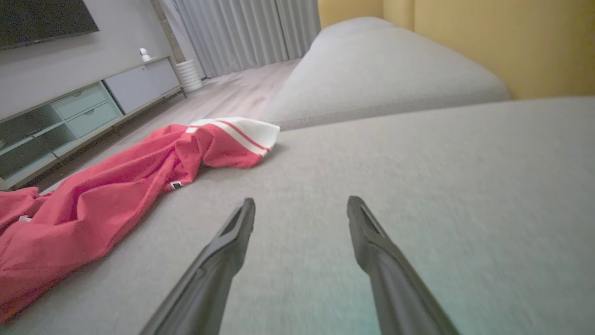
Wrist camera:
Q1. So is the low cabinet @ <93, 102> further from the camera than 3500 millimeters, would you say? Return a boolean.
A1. False

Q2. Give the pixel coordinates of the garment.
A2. <93, 200>

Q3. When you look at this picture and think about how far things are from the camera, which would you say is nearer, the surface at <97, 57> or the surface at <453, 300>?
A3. The surface at <453, 300>.

